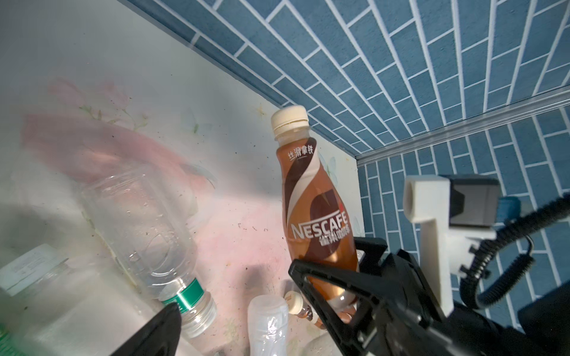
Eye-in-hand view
Prompt: Which is closer: the spot at pixel 118,307, the spot at pixel 228,85?
Response: That would be the spot at pixel 118,307.

Prompt: Where along the depth axis is the spot at pixel 149,58, counting from the camera? Give it in m.
Response: Around 0.257 m.

Prompt: Is the distance from the camera to the spot at pixel 85,115 smaller than the distance from the camera to the spot at pixel 405,268?
Response: no

